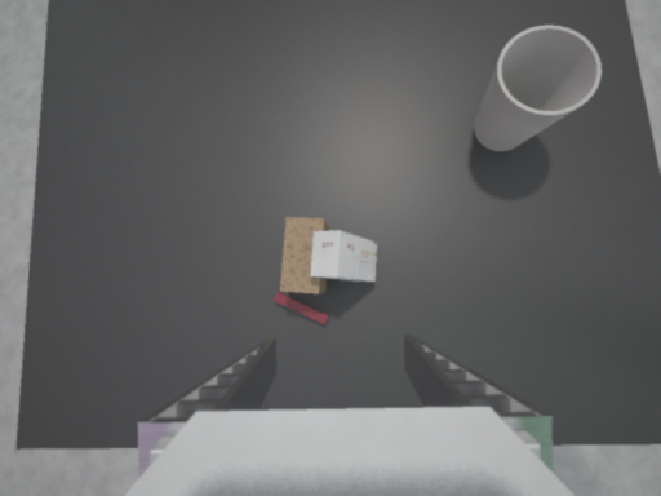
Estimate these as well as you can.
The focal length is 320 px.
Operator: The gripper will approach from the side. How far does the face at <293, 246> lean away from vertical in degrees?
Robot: 90
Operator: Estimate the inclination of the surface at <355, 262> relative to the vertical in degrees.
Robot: 29
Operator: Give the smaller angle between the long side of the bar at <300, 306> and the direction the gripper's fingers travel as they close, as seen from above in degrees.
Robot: 25
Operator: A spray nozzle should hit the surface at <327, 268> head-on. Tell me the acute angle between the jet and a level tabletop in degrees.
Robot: 61
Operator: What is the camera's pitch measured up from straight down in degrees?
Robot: 10
